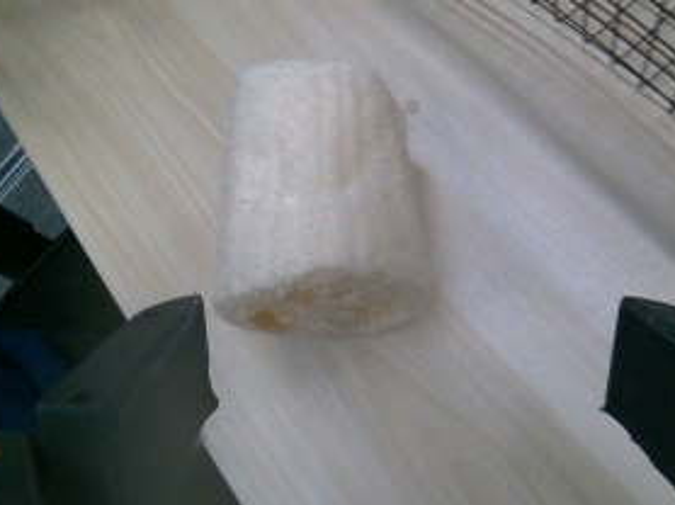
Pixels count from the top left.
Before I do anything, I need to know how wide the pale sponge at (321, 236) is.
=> About 5.7 cm
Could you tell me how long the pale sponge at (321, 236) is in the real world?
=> About 8.6 cm
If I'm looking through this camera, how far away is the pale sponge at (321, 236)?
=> About 14.0 cm
